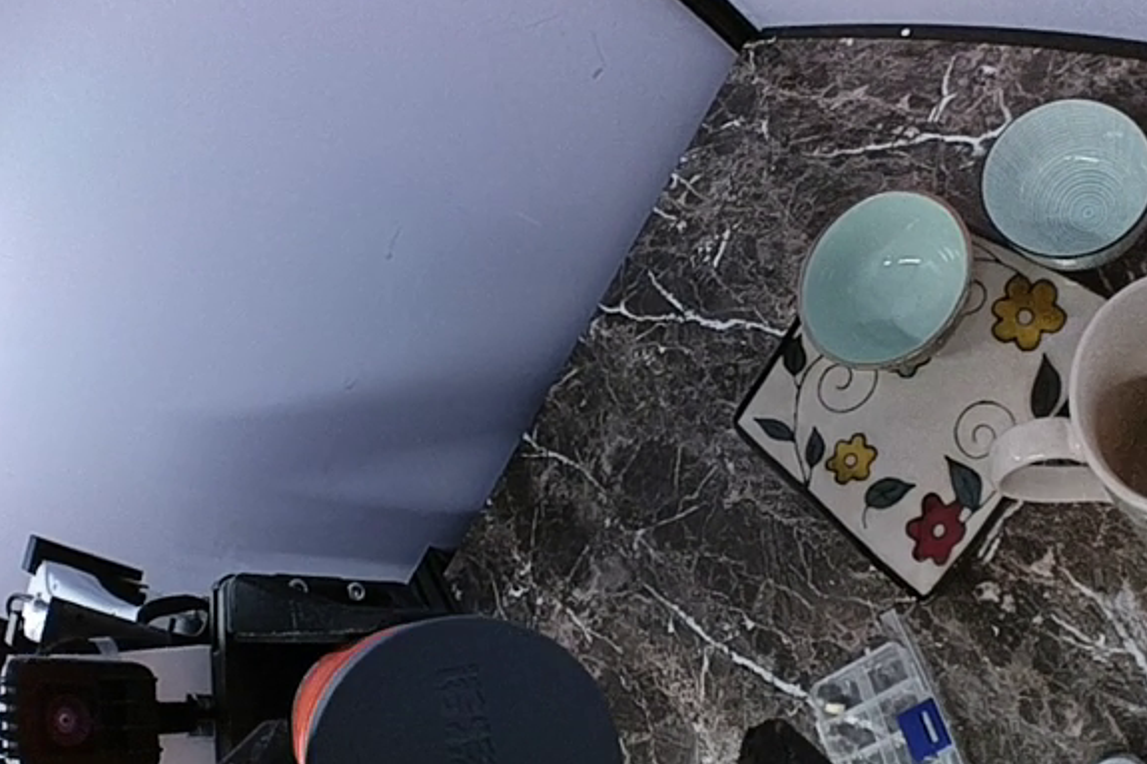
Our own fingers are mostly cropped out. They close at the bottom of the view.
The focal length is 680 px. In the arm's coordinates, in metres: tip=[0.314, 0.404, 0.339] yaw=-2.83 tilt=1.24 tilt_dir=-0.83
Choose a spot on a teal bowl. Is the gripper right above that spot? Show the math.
Teal bowl: pixel (884, 284)
Going straight down, the gripper lands at: (542, 762)
Error right in the picture: about 0.015 m
Error up in the picture: about 0.278 m
Picture right, in the arm's axes = (cos(yaw), sin(yaw)) = (cos(-2.83), sin(-2.83)) = (-0.952, -0.307)
Picture up, in the arm's axes = (-sin(yaw), cos(yaw)) = (0.307, -0.952)
Move = error right * picture right + error up * picture up = 0.015 * (-0.952, -0.307) + 0.278 * (0.307, -0.952) = (0.071, -0.269) m
Target = tip + move = (0.314, 0.404) + (0.071, -0.269) = (0.385, 0.135) m
Distance to move = sqrt(0.071^2 + (-0.269)^2) = 0.278 m
Lined up (within 0.02 m)? 0.278 >= 0.02, so no
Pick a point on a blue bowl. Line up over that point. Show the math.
Blue bowl: pixel (1070, 172)
Going straight down, the gripper lands at: (542, 762)
Error right in the picture: about 0.161 m
Error up in the picture: about 0.280 m
Picture right, in the arm's axes = (cos(yaw), sin(yaw)) = (cos(-2.83), sin(-2.83)) = (-0.952, -0.307)
Picture up, in the arm's axes = (-sin(yaw), cos(yaw)) = (0.307, -0.952)
Move = error right * picture right + error up * picture up = 0.161 * (-0.952, -0.307) + 0.280 * (0.307, -0.952) = (-0.067, -0.316) m
Target = tip + move = (0.314, 0.404) + (-0.067, -0.316) = (0.247, 0.088) m
Distance to move = sqrt((-0.067)^2 + (-0.316)^2) = 0.323 m
Lined up already (within 0.02 m)? 0.323 >= 0.02, so no
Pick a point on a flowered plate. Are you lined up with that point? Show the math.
Flowered plate: pixel (888, 447)
Going straight down, the gripper lands at: (542, 762)
Error right in the picture: about -0.029 m (measured in the arm's xy plane; from this camera angle, the point appears right of the landing spot)
Error up in the picture: about 0.189 m
Picture right, in the arm's axes = (cos(yaw), sin(yaw)) = (cos(-2.83), sin(-2.83)) = (-0.952, -0.307)
Picture up, in the arm's axes = (-sin(yaw), cos(yaw)) = (0.307, -0.952)
Move = error right * picture right + error up * picture up = -0.029 * (-0.952, -0.307) + 0.189 * (0.307, -0.952) = (0.086, -0.171) m
Target = tip + move = (0.314, 0.404) + (0.086, -0.171) = (0.400, 0.233) m
Distance to move = sqrt(0.086^2 + (-0.171)^2) = 0.191 m
Lined up (within 0.02 m)? 0.191 >= 0.02, so no
